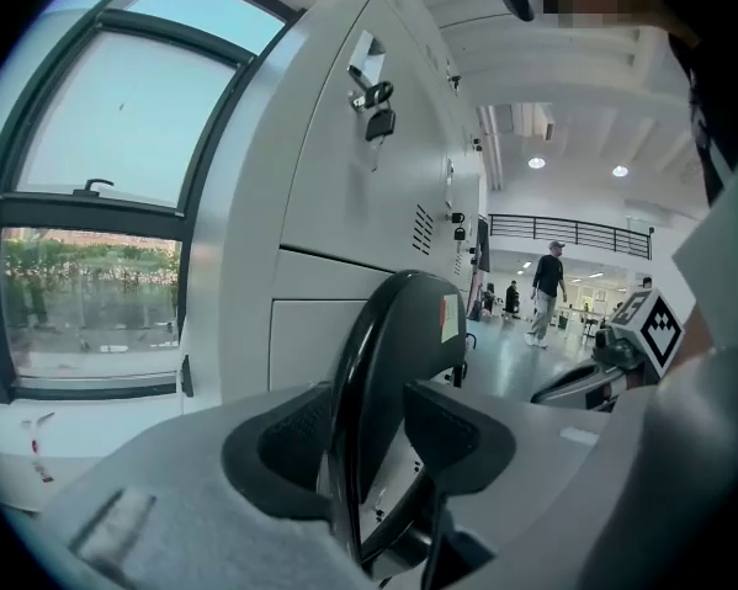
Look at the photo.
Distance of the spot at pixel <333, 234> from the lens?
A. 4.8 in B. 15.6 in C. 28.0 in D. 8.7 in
A
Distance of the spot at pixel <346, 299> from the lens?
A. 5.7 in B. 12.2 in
A
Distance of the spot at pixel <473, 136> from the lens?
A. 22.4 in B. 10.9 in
A
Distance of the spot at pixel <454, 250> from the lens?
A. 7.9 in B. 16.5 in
B
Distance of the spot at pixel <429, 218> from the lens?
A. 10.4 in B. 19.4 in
A
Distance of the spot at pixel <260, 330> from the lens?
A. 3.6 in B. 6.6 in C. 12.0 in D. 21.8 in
A
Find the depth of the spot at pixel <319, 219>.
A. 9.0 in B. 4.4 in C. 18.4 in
B
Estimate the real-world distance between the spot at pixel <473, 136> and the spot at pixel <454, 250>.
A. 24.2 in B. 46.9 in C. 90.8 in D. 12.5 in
A
